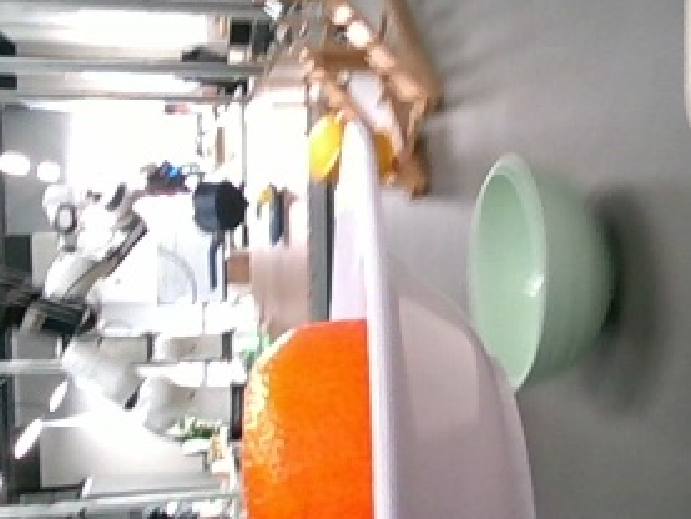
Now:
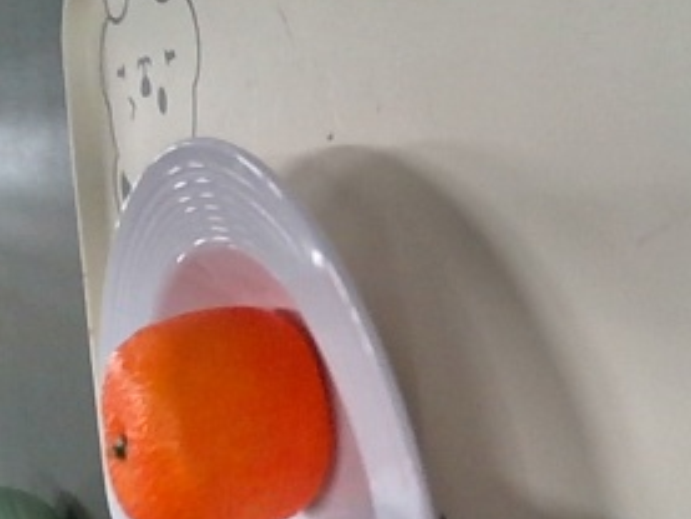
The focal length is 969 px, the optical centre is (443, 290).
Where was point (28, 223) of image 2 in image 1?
out of view
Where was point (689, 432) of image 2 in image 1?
out of view
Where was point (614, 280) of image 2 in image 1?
out of view
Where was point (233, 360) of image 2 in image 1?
out of view
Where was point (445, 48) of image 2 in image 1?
out of view
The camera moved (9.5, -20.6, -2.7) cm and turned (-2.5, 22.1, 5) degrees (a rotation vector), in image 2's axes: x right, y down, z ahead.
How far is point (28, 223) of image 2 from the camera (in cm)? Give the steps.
In image 1: out of view, so can't triangulate
Estimated depth ≈ 57.8 cm
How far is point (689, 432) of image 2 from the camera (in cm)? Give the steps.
In image 1: out of view, so can't triangulate
Estimated depth ≈ 18.2 cm
